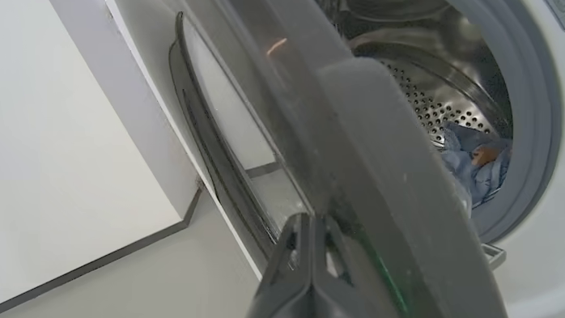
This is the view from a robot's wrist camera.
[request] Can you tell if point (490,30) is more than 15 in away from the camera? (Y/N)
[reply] N.
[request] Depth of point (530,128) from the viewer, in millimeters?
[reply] 275 mm.
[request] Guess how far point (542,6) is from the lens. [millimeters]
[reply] 237 mm.
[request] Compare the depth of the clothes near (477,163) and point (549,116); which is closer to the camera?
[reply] Point (549,116).
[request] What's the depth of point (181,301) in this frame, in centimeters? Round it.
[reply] 113 cm.
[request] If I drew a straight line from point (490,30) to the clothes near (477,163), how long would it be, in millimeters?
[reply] 209 mm.
